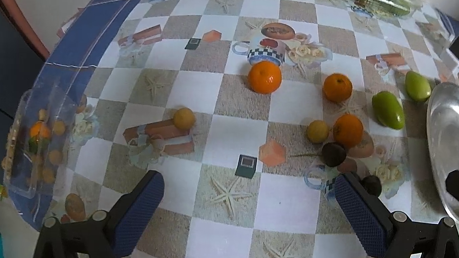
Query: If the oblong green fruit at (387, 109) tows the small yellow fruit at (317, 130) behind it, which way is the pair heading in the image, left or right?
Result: Right.
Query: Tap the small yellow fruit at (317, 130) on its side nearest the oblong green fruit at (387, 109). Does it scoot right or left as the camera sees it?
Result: Left.
